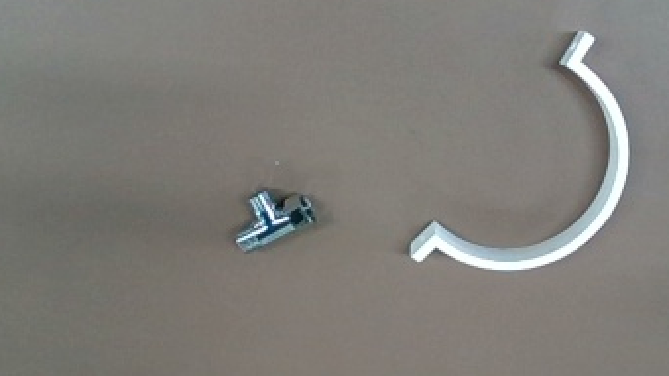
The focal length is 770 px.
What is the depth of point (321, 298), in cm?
56.9
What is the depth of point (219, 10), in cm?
52.6
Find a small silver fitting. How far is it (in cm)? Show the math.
Pixel: (276, 219)
Edge pixels: (259, 191), (281, 237)
Apparent span = √((281 - 259)² + (237 - 191)²) = 51 px
True span ≈ 3.6 cm
Distance = focal length × true span / apparent span = 770 × 3.6 / 51 = 54.4 cm
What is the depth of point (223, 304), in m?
0.573
